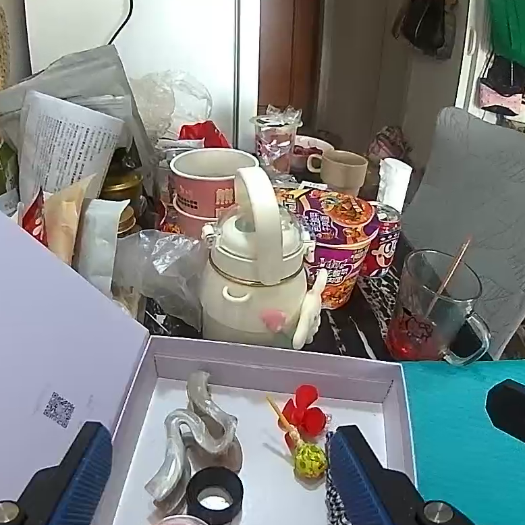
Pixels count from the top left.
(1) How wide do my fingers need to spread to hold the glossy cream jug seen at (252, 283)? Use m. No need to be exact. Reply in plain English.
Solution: Width-wise, the glossy cream jug seen at (252, 283) comes in at 0.08 m.
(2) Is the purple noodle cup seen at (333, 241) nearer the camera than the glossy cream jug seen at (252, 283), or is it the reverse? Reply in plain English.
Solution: Between the purple noodle cup seen at (333, 241) and the glossy cream jug seen at (252, 283), the one closer to the camera is the glossy cream jug.
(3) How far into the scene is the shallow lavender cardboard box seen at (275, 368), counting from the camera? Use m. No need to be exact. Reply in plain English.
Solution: The distance between the lens and the shallow lavender cardboard box seen at (275, 368) is 0.35 m.
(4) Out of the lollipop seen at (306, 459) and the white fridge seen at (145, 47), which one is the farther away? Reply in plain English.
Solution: Between the lollipop seen at (306, 459) and the white fridge seen at (145, 47), the object deeper in the scene is the white fridge.
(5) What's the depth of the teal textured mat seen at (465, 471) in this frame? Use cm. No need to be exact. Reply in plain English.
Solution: From the viewpoint of this photo, the teal textured mat seen at (465, 471) is 31 cm away.
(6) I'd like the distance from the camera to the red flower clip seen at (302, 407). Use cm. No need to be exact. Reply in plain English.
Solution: The distance between the lens and the red flower clip seen at (302, 407) is 33 cm.
